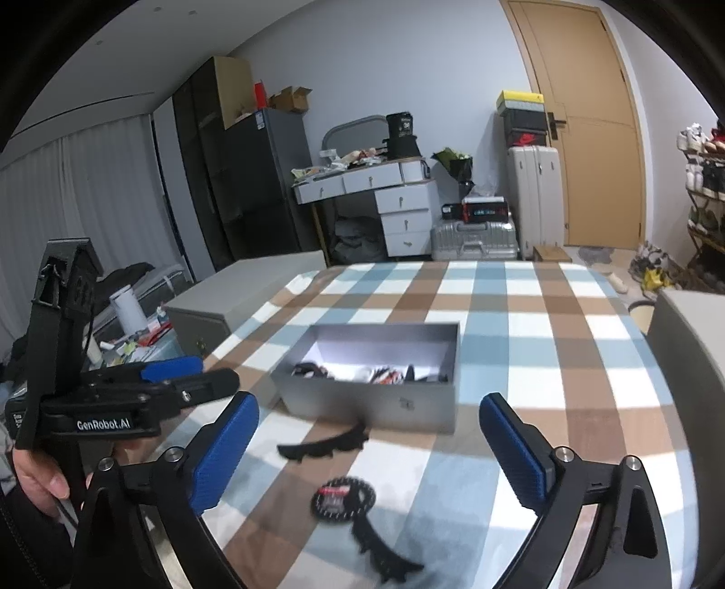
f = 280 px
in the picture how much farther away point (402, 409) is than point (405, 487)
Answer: ~38 mm
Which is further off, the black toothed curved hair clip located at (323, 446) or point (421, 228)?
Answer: point (421, 228)
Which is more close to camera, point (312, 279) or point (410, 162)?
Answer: point (312, 279)
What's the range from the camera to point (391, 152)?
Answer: ~1562 mm
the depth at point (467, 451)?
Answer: ~214 mm
